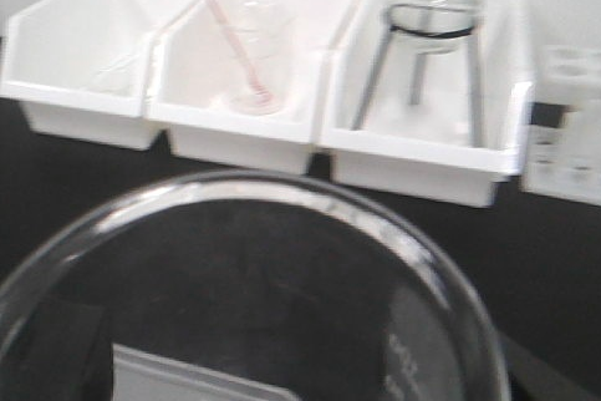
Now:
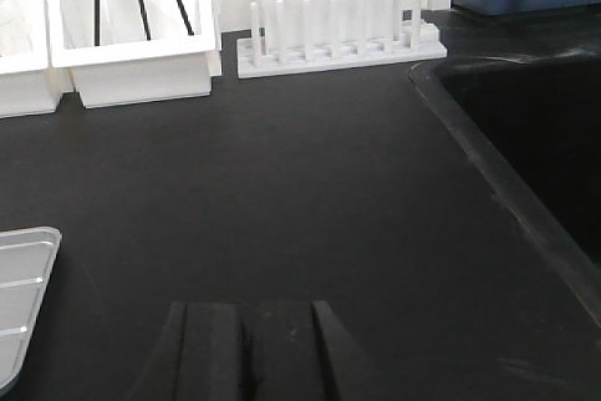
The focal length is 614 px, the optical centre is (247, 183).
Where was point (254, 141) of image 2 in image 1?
[539, 315]
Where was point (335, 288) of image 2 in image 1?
out of view
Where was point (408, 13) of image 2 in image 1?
out of view
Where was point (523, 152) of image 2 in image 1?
out of view
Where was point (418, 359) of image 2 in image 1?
out of view
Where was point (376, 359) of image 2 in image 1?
out of view
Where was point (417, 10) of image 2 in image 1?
out of view
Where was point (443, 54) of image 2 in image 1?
out of view
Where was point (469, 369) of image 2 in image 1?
out of view
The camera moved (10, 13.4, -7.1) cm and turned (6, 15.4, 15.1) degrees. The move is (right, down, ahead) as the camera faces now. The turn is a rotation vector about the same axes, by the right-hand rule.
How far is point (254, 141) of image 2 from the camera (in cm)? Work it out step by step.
In image 1: (539, 315)
Lens distortion: small
Without the rotation = (539, 315) rotated by (-6, -15.4, -15.1) degrees = (391, 313)
Shift in y = 313 - 141 = 172 px
Pixels from centre = 313 - 183 = 130 px
Depth = (focal length * move down - pixels from centre * move ahead) / shift = (614 * 13.4 - 130 * (-7.1)) / 172 = (8227.6 - (-923)) / 172 = 9150.6 / 172 = 53.2 cm
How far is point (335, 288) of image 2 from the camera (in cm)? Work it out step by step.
In image 1: out of view, so can't triangulate
Estimated depth ≈ 36.3 cm
